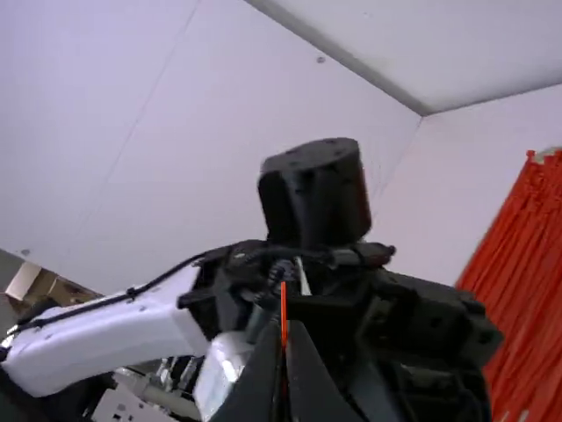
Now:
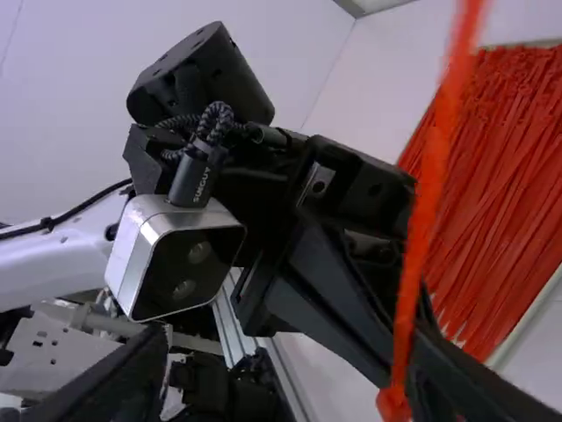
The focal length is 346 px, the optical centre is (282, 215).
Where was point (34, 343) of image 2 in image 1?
[114, 416]
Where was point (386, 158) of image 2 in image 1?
[459, 252]
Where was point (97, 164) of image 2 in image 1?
[179, 242]
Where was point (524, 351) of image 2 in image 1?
out of view
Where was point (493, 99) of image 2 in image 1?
out of view
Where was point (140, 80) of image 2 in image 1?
moved
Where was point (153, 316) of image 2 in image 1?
moved
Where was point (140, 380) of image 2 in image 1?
on the gripper
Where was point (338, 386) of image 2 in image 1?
out of view
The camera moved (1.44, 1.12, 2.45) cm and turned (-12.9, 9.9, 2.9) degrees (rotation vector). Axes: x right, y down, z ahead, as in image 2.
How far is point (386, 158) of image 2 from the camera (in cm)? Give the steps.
Same point in image 1: (459, 252)
Lens distortion: small
Corrected for the turn = (459, 252) rotated by (12.9, -9.9, -2.9) degrees = (389, 167)
Shift in y = 167 − 158 = 9 px, too small to triangulate
Estimated depth ≈ 55.0 cm
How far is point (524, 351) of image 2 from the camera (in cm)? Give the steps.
Same point in image 1: out of view, so can't triangulate
Estimated depth ≈ 29.7 cm
